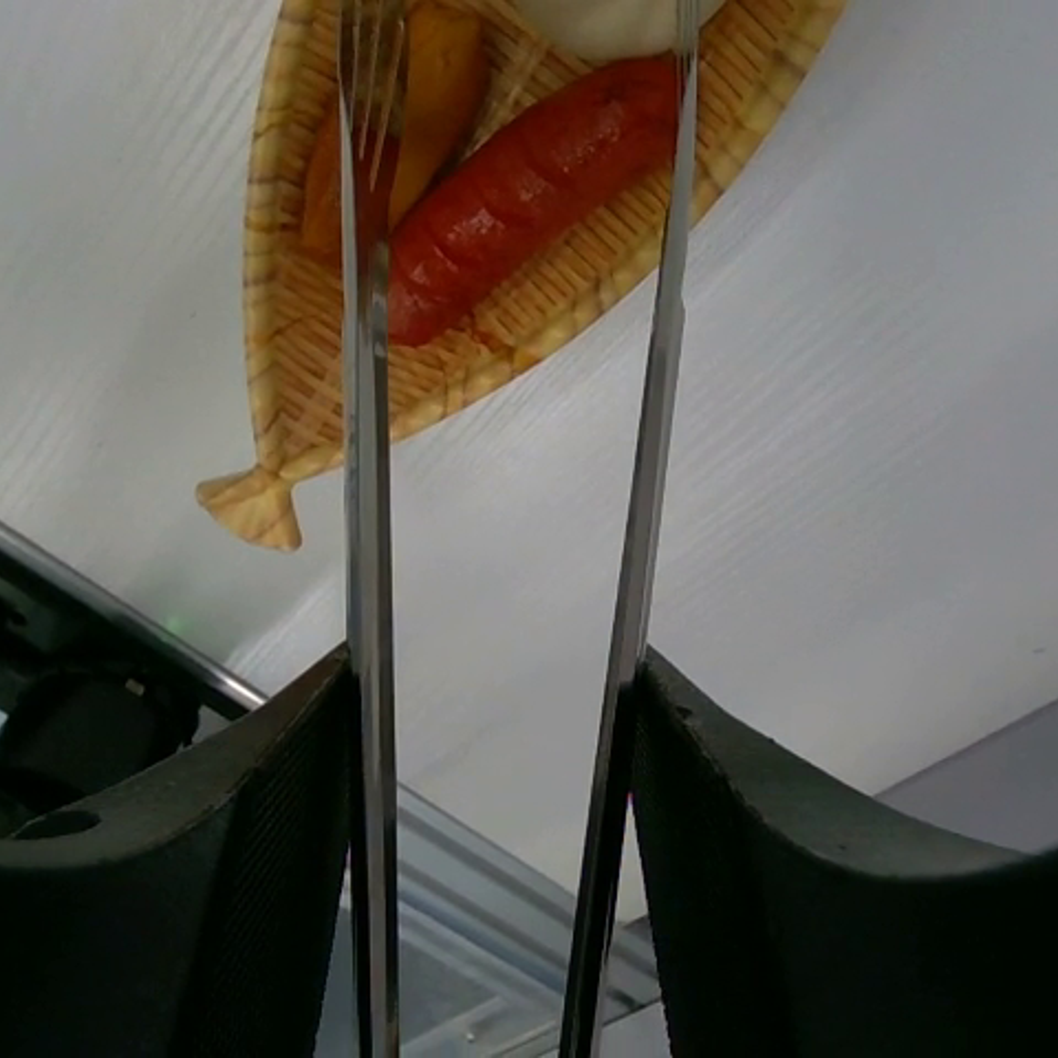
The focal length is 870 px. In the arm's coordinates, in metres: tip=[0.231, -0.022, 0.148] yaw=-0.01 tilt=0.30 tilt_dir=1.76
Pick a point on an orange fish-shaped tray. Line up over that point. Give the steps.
Orange fish-shaped tray: pixel (763, 45)
Where the gripper would land: (523, 359)
Offset right in the image ≈ 0.053 m
Offset up in the image ≈ 0.087 m
Image right, in the arm's axes = (cos(yaw), sin(yaw)) = (cos(-0.01), sin(-0.01)) = (1.000, -0.010)
Image up, in the arm's axes = (-sin(yaw), cos(yaw)) = (0.010, 1.000)
Move = offset right × image right + offset up × image up = 0.053 × (1.000, -0.010) + 0.087 × (0.010, 1.000) = (0.054, 0.086) m
New position = tip + move = (0.231, -0.022) + (0.054, 0.086) = (0.285, 0.064) m
Length of the move = √(0.054² + 0.086²) = 0.102 m
Already lined up (within 0.02 m)? 0.102 ≥ 0.02, so no
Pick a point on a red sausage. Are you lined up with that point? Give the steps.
Red sausage: pixel (578, 148)
Where the gripper would land: (523, 359)
Offset right in the image ≈ 0.012 m
Offset up in the image ≈ 0.065 m
Image right, in the arm's axes = (cos(yaw), sin(yaw)) = (cos(-0.01), sin(-0.01)) = (1.000, -0.010)
Image up, in the arm's axes = (-sin(yaw), cos(yaw)) = (0.010, 1.000)
Move = offset right × image right + offset up × image up = 0.012 × (1.000, -0.010) + 0.065 × (0.010, 1.000) = (0.013, 0.065) m
New position = tip + move = (0.231, -0.022) + (0.013, 0.065) = (0.244, 0.043) m
Length of the move = √(0.013² + 0.065²) = 0.066 m
Lined up (within 0.02 m)? 0.066 ≥ 0.02, so no
